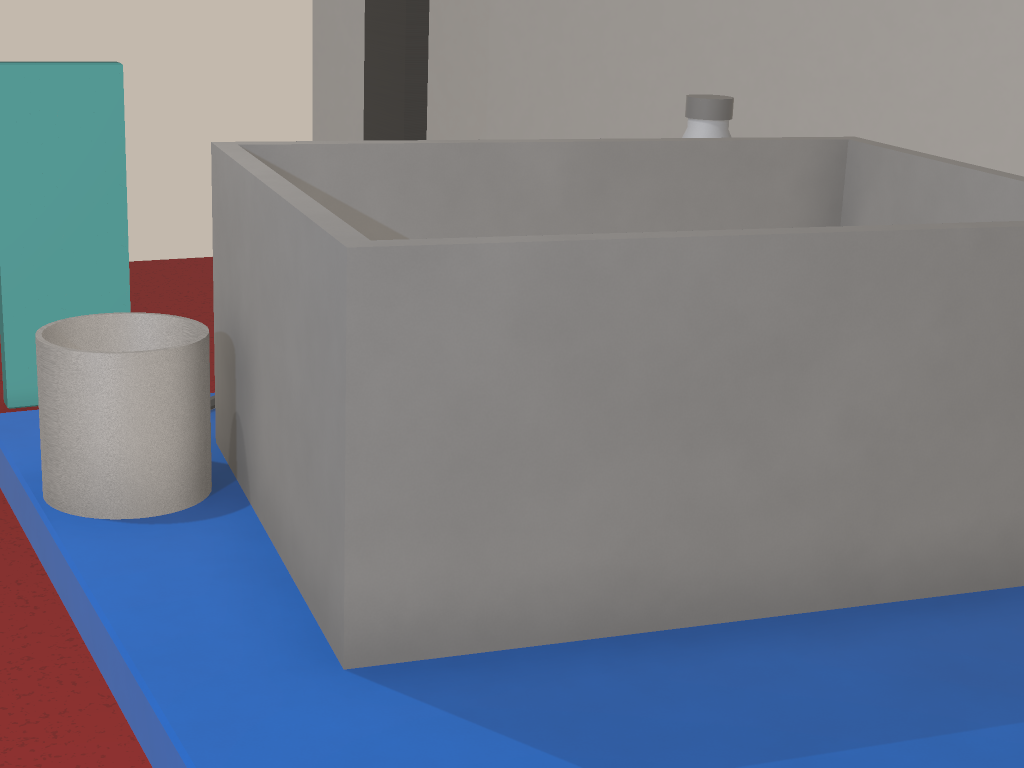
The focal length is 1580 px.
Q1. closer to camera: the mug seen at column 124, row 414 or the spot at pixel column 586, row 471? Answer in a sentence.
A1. In this photo, of the mug seen at column 124, row 414 and the spot at pixel column 586, row 471, the one closer to the camera is the spot at pixel column 586, row 471.

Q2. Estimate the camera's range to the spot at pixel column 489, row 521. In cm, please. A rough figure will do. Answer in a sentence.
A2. Measured from the camera, the spot at pixel column 489, row 521 is 63 cm away.

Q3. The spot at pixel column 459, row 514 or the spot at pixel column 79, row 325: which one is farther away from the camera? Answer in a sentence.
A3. Of the spot at pixel column 459, row 514 and the spot at pixel column 79, row 325, the one with the larger depth is the spot at pixel column 79, row 325.

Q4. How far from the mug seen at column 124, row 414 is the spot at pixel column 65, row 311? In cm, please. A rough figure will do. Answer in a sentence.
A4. The mug seen at column 124, row 414 lies at a distance from the spot at pixel column 65, row 311 of about 307 cm.

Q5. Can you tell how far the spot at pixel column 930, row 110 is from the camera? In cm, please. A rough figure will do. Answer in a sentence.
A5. As far as I can tell, the spot at pixel column 930, row 110 is 430 cm from the camera.

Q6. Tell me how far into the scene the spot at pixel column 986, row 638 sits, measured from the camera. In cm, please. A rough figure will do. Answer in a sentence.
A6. Looking through the camera, the spot at pixel column 986, row 638 is about 68 cm away.

